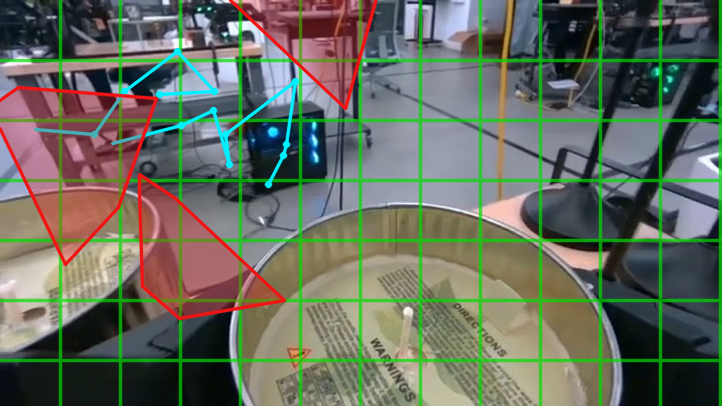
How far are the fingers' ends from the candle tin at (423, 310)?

About 0.5 inches

